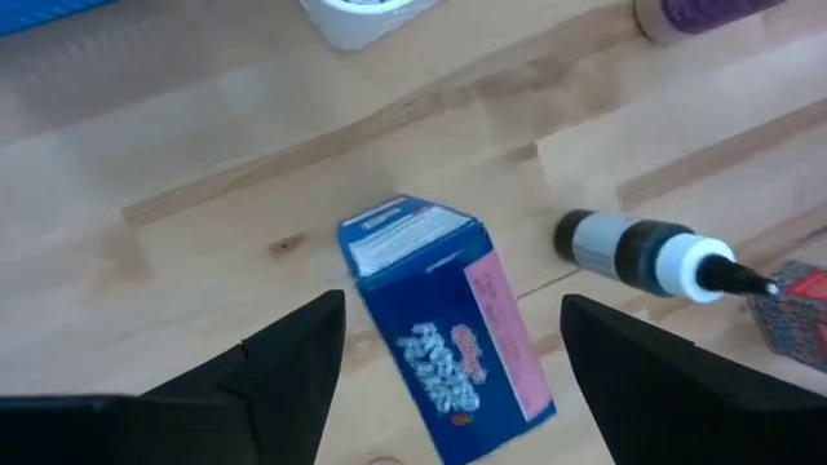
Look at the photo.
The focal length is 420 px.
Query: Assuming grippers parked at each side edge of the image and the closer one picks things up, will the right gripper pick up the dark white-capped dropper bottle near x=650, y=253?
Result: yes
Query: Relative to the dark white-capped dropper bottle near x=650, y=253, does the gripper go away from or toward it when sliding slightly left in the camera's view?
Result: away from
